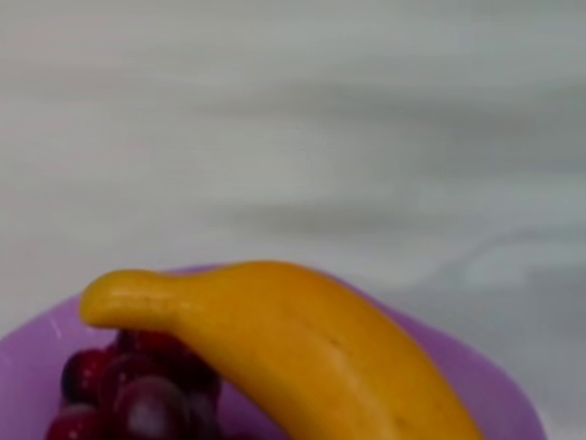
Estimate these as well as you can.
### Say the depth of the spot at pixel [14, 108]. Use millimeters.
426 mm

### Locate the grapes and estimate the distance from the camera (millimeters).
[135, 420], 200 mm

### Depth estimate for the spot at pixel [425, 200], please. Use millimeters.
345 mm

